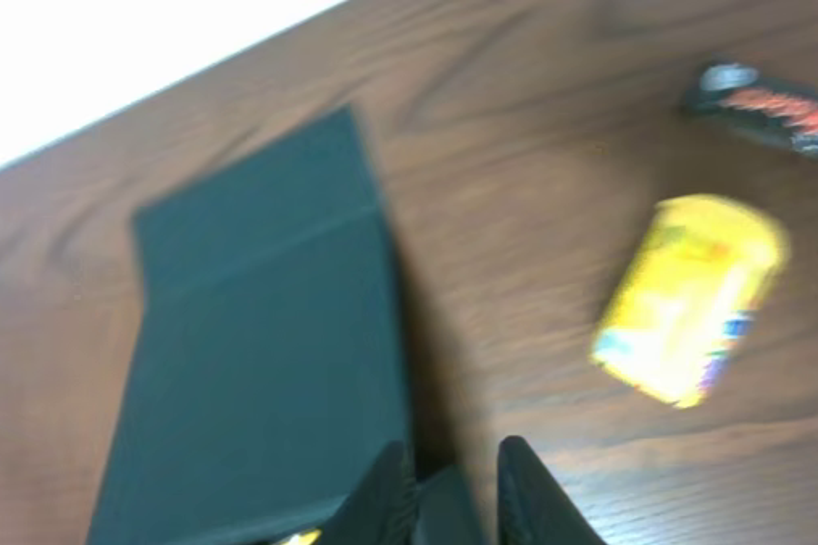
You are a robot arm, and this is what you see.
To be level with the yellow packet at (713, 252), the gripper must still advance 14.8cm.
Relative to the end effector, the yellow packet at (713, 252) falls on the right.
